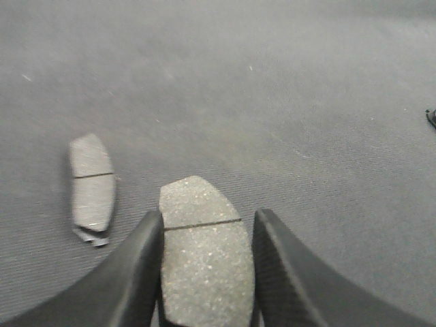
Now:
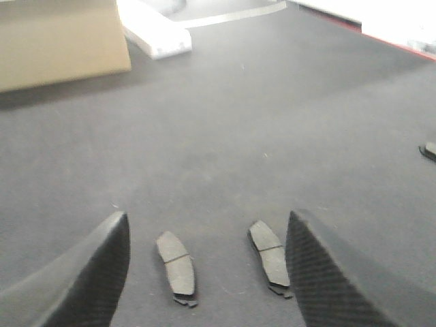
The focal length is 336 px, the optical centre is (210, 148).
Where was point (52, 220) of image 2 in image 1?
out of view
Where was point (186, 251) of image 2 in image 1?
[111, 168]
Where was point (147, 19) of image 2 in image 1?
out of view
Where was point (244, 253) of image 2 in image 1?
hidden
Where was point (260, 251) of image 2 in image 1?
hidden
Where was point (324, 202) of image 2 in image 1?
[305, 148]
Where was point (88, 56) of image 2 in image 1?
out of view
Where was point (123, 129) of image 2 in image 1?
out of view
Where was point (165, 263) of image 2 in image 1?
[76, 178]
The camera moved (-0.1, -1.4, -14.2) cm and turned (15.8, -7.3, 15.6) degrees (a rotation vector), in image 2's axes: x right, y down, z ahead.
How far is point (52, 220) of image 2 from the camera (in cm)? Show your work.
Match in image 1: out of view, so can't triangulate
Depth by eye ~ 52.1 cm
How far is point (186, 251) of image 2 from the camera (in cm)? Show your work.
Match in image 1: (111, 168)
Lens distortion: small
With the camera's turn undone = (111, 168) rotated by (-15.8, 7.3, -15.6) degrees = (173, 284)
Shift in y = 284 - 251 = 33 px
Pixels from centre = 284 - 148 = 136 px
Depth = (focal length * move down - pixels from centre * move ahead) / shift = (336 * (-1.4) - 136 * (-14.2)) / 33 = (-470.4 - (-1931.2)) / 33 = 1460.8 / 33 = 44.3 cm
